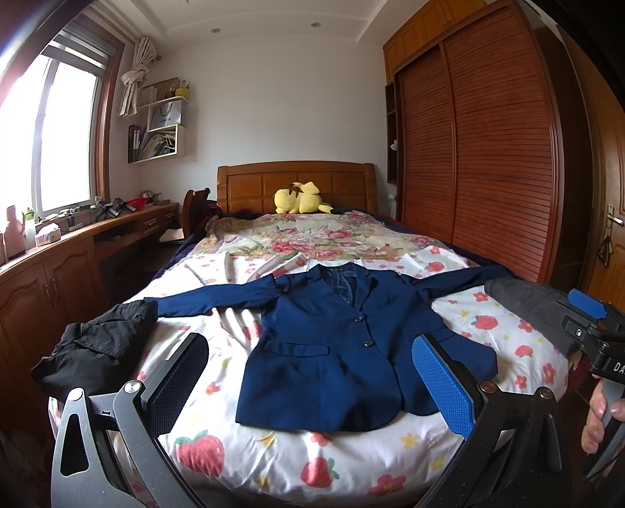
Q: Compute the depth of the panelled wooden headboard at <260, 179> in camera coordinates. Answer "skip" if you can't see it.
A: about 1.95 m
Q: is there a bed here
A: yes
